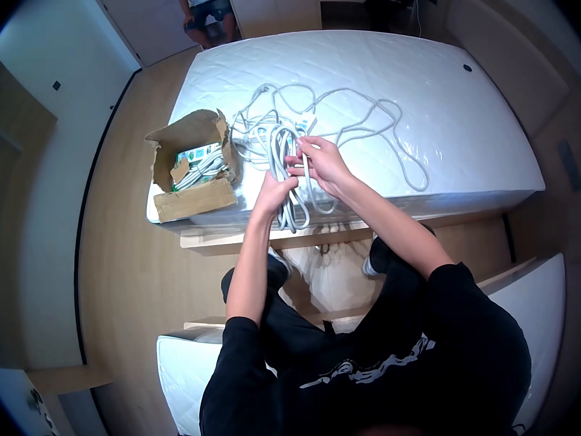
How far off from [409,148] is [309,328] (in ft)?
2.16

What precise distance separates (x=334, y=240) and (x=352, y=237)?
0.302 ft

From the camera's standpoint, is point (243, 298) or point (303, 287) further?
point (303, 287)

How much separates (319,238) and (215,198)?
622mm

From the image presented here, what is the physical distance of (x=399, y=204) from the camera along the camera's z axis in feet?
2.13

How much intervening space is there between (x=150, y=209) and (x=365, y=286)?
1.01 meters

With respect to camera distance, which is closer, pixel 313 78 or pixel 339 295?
pixel 313 78

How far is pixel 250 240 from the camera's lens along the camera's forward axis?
403mm

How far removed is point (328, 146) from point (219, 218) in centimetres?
48.2

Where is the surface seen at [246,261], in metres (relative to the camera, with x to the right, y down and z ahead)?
(-0.081, 0.080, 0.398)

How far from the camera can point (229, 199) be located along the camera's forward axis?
616 mm

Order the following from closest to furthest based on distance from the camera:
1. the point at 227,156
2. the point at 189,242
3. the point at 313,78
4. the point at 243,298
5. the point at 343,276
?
the point at 243,298 < the point at 227,156 < the point at 313,78 < the point at 189,242 < the point at 343,276

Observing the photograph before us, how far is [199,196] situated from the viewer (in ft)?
1.99

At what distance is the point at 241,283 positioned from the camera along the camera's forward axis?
38.8cm

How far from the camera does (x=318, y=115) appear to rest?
750mm

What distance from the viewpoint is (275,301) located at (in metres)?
0.48

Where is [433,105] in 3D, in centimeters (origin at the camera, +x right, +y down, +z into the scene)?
(60.3, -47.0, 71.0)

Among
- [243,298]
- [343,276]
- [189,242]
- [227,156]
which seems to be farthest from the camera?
[343,276]

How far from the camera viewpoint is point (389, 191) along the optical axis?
65.8 cm

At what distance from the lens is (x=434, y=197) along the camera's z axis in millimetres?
629

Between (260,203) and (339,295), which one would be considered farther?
(339,295)

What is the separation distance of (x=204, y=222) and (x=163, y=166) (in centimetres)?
28.0

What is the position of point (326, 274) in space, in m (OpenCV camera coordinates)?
(0.177, 0.274, 1.059)
